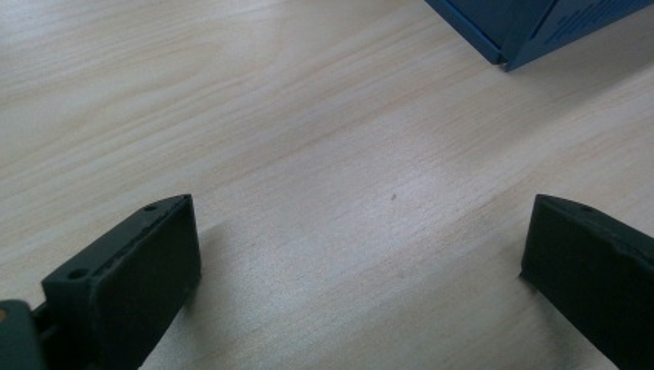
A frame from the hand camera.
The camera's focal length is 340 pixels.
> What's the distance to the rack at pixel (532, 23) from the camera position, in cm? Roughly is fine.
12
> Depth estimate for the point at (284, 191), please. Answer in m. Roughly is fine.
0.12
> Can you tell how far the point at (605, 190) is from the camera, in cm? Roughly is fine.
11
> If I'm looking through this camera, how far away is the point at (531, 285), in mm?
101
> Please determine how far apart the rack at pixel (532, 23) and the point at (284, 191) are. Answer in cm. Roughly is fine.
11
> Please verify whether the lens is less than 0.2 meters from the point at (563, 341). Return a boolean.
true
